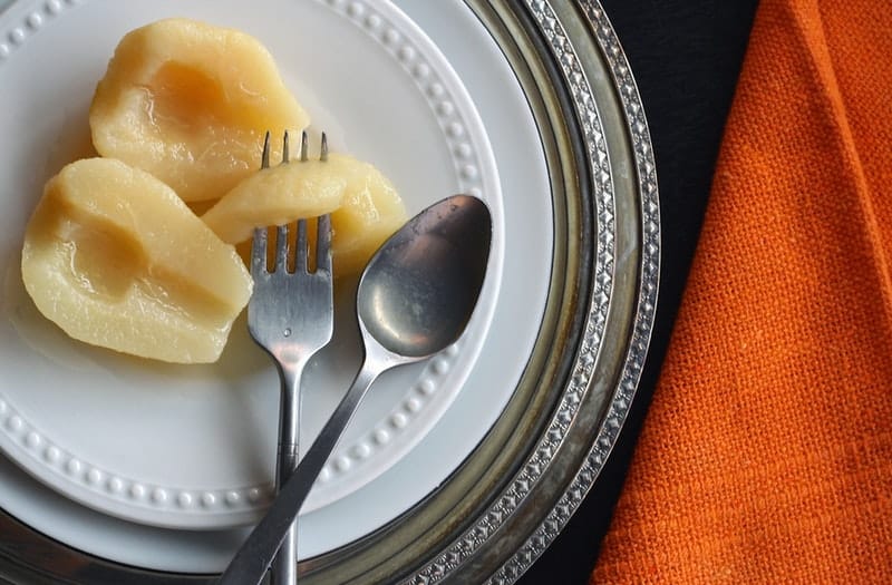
distance between the fork tine at (323, 243) and the spot at (388, 85): 6.5 centimetres
point-to-point distance the spoon at (394, 335)–the fork handle at (288, 467): 5.7 centimetres
the spoon distance from viewpoint: 49.1 centimetres
the fork tine at (323, 243) distance to camera: 48.1 centimetres
lens-to-pale yellow fruit at (131, 265) distance: 47.2 centimetres
spatial distance the spot at (668, 44) to the pale yellow fruit at (131, 265): 23.0 centimetres
estimated 3D distance, the spot at (262, 318) to the spot at (161, 166): 6.0 centimetres
sensor-to-fork handle at (288, 467) distance: 47.4 centimetres
